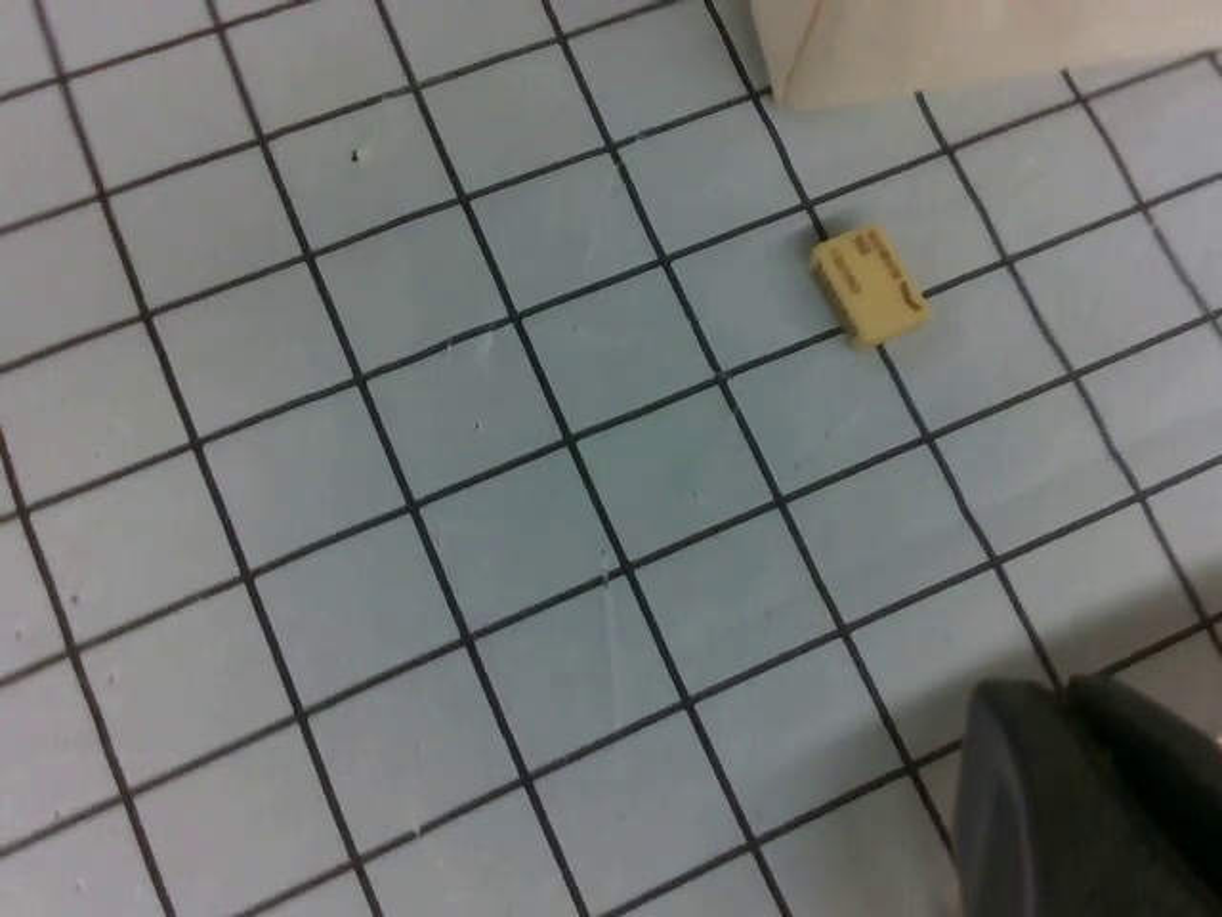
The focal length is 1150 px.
The breadth of the eraser is about 2.5 cm.
The object referred to as the eraser is roughly 3.7 cm long.
